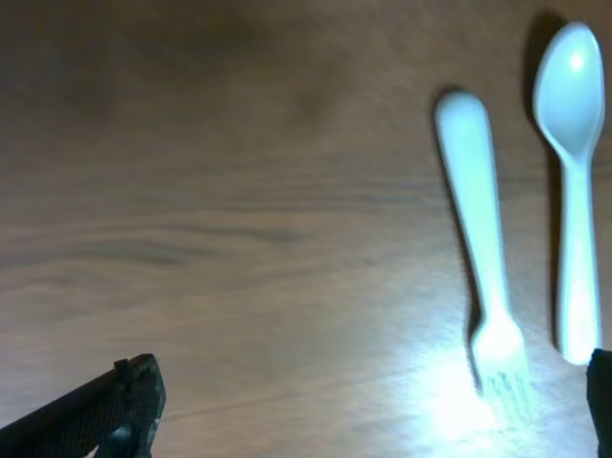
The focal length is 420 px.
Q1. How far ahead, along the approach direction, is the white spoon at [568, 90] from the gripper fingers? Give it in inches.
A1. Approximately 4.8in

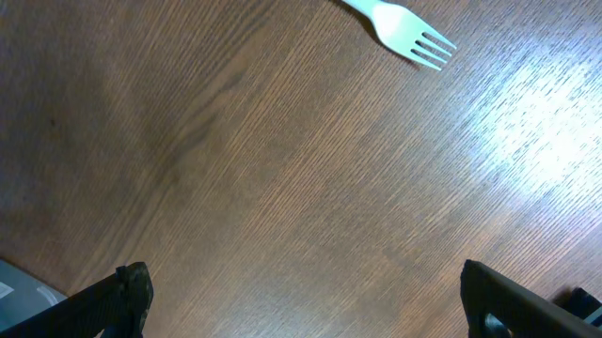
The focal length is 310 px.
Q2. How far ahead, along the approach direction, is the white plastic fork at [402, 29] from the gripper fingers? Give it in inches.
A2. Approximately 6.0in

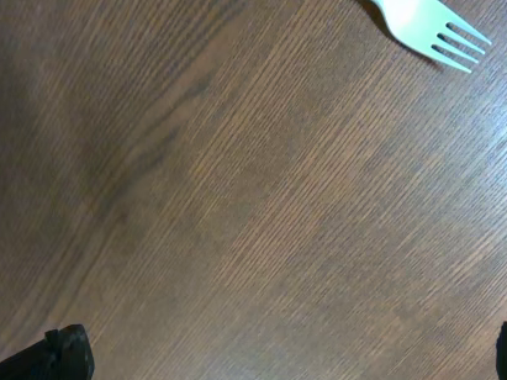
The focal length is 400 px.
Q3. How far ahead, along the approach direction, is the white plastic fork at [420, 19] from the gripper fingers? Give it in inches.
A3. Approximately 6.0in

